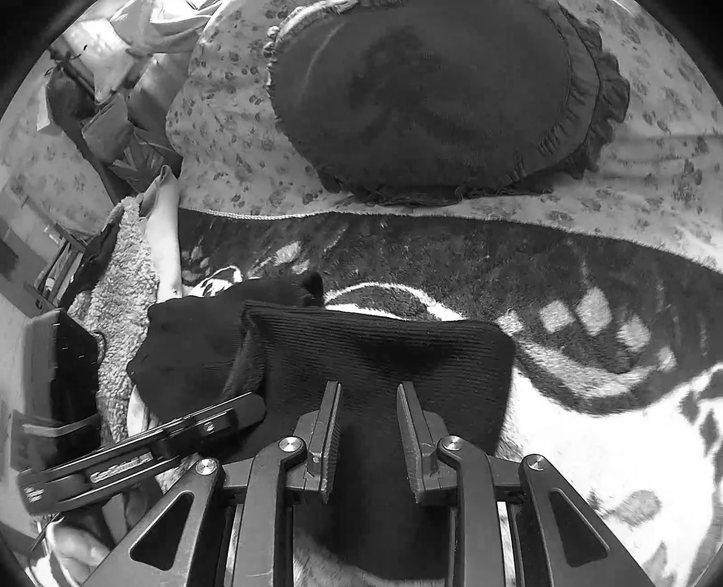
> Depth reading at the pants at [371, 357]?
approx. 136 mm
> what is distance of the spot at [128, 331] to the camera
approx. 313 mm
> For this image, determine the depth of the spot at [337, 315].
approx. 147 mm
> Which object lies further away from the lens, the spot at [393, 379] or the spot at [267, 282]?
the spot at [267, 282]
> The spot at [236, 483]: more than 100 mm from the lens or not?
nope
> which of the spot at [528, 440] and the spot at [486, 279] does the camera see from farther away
the spot at [486, 279]
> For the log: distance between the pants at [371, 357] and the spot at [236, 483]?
approx. 87 mm
